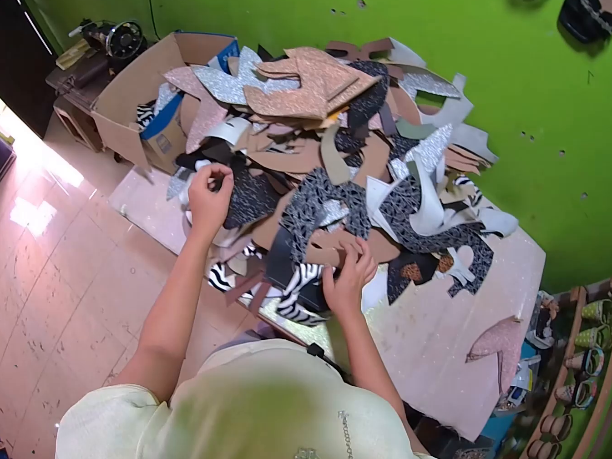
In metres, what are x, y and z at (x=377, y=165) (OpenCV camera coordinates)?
(0.150, -0.132, 0.557)

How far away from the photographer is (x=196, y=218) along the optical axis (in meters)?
0.404

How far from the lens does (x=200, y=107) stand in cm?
54.8

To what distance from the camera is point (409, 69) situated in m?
0.530

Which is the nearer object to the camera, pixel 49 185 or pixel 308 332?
pixel 308 332

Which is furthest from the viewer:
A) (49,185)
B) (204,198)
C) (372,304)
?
(49,185)

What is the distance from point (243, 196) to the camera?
1.744ft

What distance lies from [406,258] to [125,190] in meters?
0.722

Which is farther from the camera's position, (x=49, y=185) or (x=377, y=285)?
(x=49, y=185)

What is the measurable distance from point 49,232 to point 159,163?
1444 mm

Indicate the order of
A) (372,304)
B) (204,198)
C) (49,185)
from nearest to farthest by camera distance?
(204,198) → (372,304) → (49,185)

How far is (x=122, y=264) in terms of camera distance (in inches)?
48.85

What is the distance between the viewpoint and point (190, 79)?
19.58 inches

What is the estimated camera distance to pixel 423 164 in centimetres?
50.8

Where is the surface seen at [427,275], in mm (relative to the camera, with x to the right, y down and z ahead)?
(289, 108, 616)

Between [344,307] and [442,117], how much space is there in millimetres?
484

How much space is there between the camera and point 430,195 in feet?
1.663

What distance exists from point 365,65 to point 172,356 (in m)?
0.658

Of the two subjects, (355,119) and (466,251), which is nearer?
(355,119)

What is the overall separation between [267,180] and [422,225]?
320 mm

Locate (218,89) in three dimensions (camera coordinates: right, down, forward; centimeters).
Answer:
(-19.5, -32.5, 57.0)

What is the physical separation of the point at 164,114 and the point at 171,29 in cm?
68.7

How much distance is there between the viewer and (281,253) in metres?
0.526
